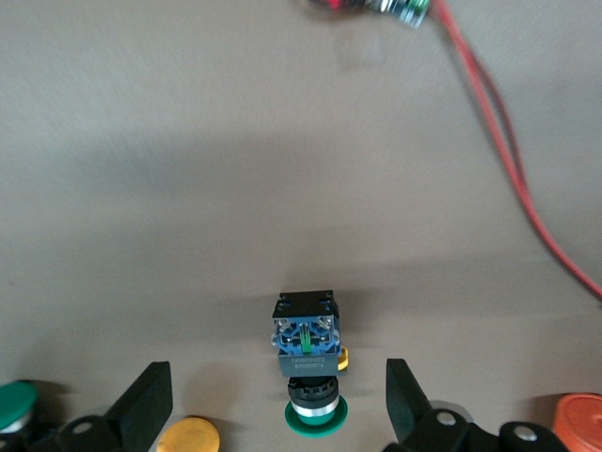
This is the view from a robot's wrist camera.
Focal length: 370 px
With x growing to the right, is centre_x minus the smooth round green-capped button at pixel <17, 395>'s x less than zero?
A. no
B. yes
=> A
If someone behind the camera can't find the smooth round green-capped button at pixel <17, 395>, should I say check to the left or right of the yellow button at pixel <193, 433>?
A. left
B. right
=> A
Would turning the camera right reduce the error in centring the yellow button at pixel <193, 433>?
A. yes
B. no
=> B
